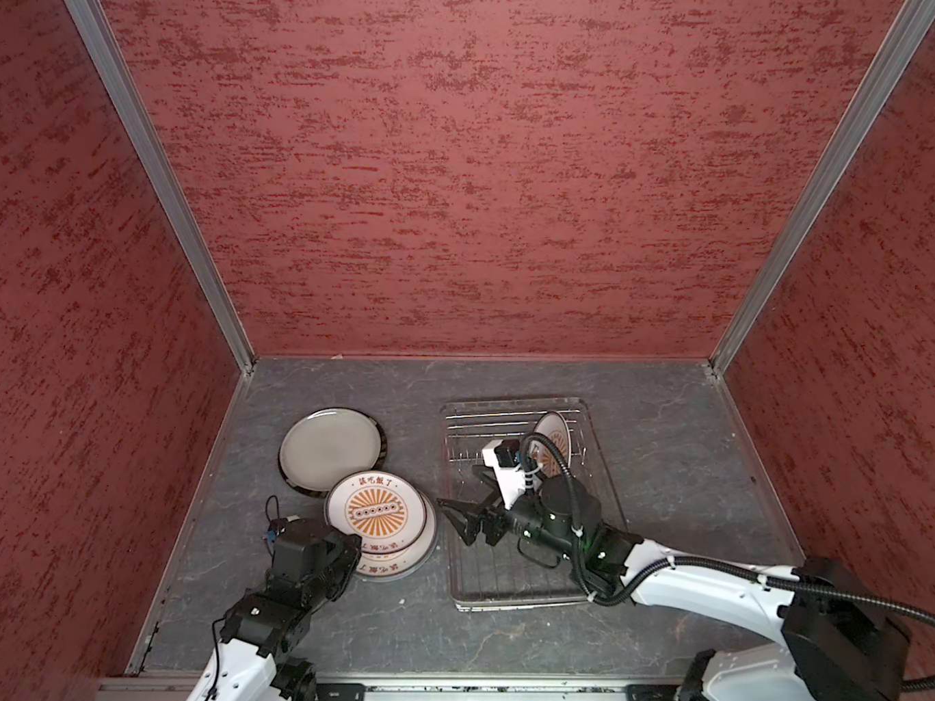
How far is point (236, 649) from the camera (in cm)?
54.7
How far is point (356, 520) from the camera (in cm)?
86.4
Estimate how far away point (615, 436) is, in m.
1.104
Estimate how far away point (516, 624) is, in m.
0.842
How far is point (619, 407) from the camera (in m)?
1.166
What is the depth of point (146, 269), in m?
0.891
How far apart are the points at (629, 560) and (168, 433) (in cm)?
85.5
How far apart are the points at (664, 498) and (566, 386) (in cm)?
34.8
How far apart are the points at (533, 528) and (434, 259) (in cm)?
63.0
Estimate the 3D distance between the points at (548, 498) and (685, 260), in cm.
72.8
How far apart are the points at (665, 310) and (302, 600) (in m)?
0.996
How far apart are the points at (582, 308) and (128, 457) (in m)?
0.961
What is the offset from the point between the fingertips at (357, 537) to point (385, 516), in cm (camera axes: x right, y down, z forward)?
4.0, -2.6, 4.9
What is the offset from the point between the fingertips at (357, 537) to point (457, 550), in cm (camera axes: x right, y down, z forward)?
16.9, 3.9, 6.2
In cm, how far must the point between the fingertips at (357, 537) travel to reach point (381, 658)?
19.6
